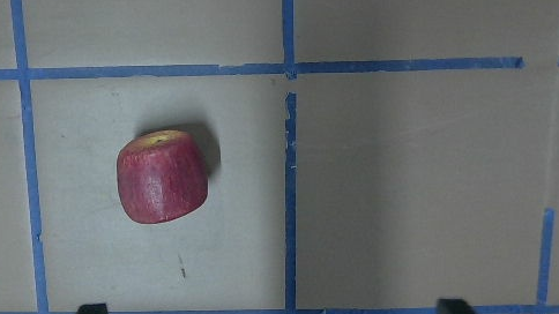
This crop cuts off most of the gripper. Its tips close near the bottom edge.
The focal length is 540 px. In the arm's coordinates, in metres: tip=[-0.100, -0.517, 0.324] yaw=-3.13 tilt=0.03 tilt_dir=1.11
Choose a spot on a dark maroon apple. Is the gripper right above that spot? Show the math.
Dark maroon apple: at (161, 165)
Spot straight below the gripper: (247, 134)
Gap right in the picture ≈ -0.069 m
Gap up in the picture ≈ -0.011 m
Picture right, in the arm's axes = (cos(yaw), sin(yaw)) = (cos(-3.13), sin(-3.13)) = (-1.000, -0.012)
Picture up, in the arm's axes = (-sin(yaw), cos(yaw)) = (0.012, -1.000)
Move = gap right · picture right + gap up · picture up = -0.069 · (-1.000, -0.012) + (-0.011) · (0.012, -1.000) = (0.069, 0.012) m
Goal = tip + move = (-0.100, -0.517) + (0.069, 0.012) = (-0.031, -0.505) m
Length of the move = √(0.069² + 0.012²) = 0.070 m
Lined up (within 0.02 m)? 0.070 ≥ 0.02, so no
